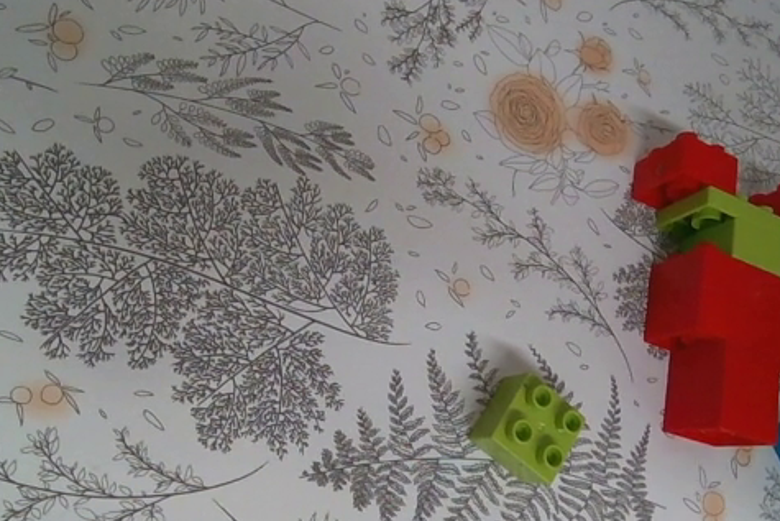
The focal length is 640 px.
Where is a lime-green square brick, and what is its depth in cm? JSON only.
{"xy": [527, 428], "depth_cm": 24.0}
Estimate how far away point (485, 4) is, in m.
0.294
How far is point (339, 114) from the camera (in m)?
0.260
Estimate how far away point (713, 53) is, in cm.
34.0
